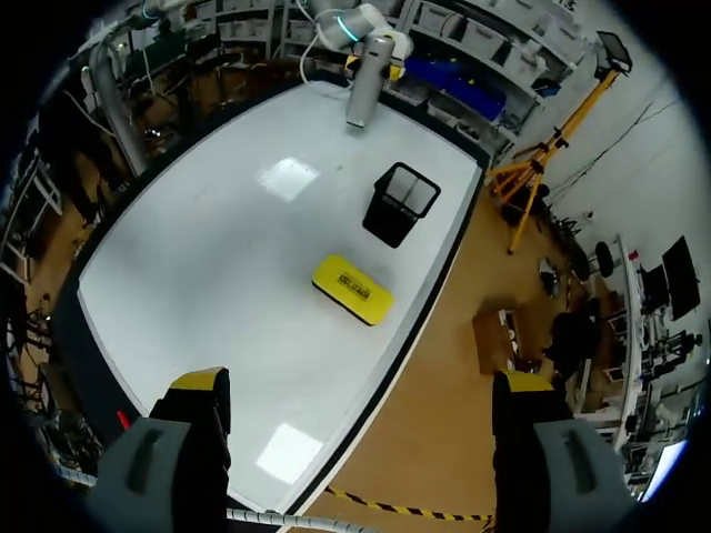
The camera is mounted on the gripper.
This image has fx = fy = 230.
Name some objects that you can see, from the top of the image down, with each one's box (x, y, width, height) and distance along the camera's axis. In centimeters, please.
1. yellow tripod: [487, 32, 145, 222], 155.2 cm
2. blue plastic bin: [447, 78, 60, 43], 113.3 cm
3. white storage bin: [385, 80, 45, 27], 159.5 cm
4. yellow whiteboard eraser: [312, 254, 82, 71], 31.3 cm

